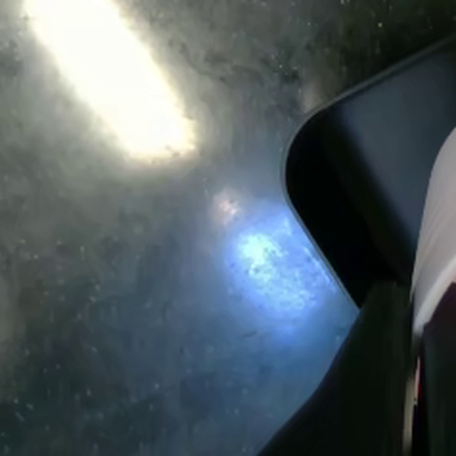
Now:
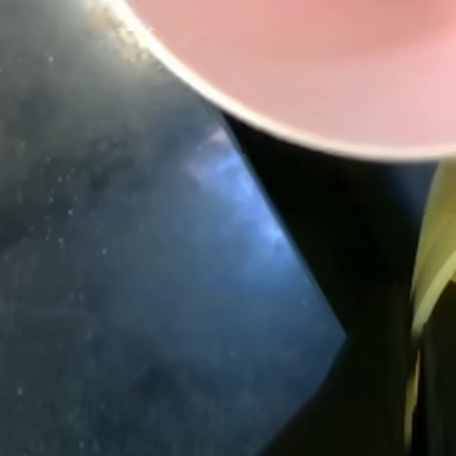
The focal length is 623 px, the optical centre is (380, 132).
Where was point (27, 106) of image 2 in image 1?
[210, 333]
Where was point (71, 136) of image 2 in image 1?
[242, 350]
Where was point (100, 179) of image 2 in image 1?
[263, 376]
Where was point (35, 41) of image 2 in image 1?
[215, 289]
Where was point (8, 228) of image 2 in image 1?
[196, 418]
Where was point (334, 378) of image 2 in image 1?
on the gripper
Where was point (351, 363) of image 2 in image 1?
on the gripper
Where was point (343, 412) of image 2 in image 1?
on the gripper
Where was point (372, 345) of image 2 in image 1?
on the gripper
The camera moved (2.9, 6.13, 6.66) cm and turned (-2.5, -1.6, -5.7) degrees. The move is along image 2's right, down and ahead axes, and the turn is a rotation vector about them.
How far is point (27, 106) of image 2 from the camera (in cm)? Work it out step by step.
In image 1: (210, 333)
Lens distortion: small
Without the rotation = (210, 333) rotated by (2.5, 1.6, 5.7) degrees = (213, 285)
Parallax in x = 213 - 27 = 186 px
Pixels from centre = 213 - 380 = -167 px
Depth = (focal length * move right - pixels from centre * move ahead) / parallax = (623 * 2.9 - (-167) * 6.66) / 186 = (1806.7 - (-1112.22)) / 186 = 2918.92 / 186 = 15.7 cm
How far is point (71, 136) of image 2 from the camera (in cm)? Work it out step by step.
In image 1: (242, 350)
Lens distortion: small
Without the rotation = (242, 350) rotated by (2.5, 1.6, 5.7) degrees = (243, 305)
Parallax in x = 243 - 71 = 172 px
Pixels from centre = 243 - 380 = -137 px
Depth = (focal length * move right - pixels from centre * move ahead) / parallax = (623 * 2.9 - (-137) * 6.66) / 172 = (1806.7 - (-912.42)) / 172 = 2719.12 / 172 = 15.8 cm
